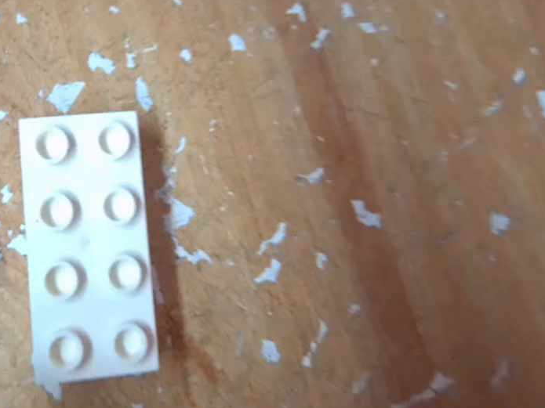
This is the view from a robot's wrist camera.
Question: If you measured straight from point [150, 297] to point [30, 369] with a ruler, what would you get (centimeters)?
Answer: 4.0cm

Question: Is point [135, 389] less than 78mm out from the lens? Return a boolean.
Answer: false

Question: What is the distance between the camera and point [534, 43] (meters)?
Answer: Roughly 0.212m.

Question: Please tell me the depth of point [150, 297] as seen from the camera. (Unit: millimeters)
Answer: It's roughly 147mm from the lens.

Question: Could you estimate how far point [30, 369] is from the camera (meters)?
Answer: Somewhere near 0.143m.

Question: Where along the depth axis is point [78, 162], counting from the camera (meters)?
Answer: Roughly 0.142m from the viewpoint.

